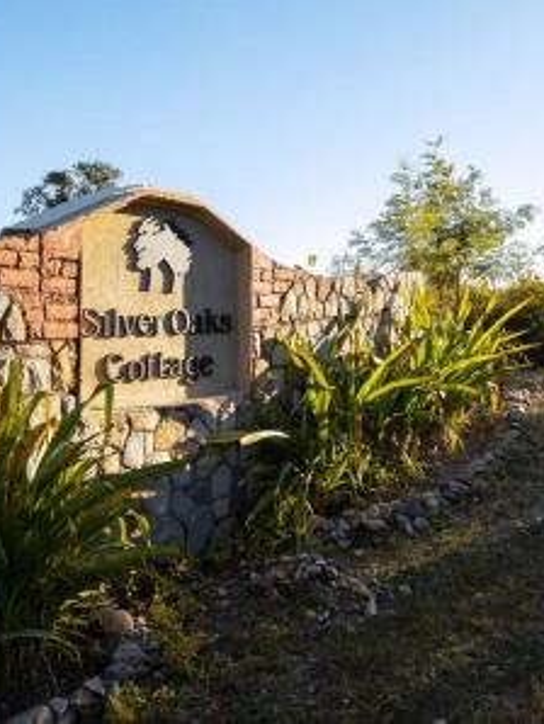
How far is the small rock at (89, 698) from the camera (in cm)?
262.3
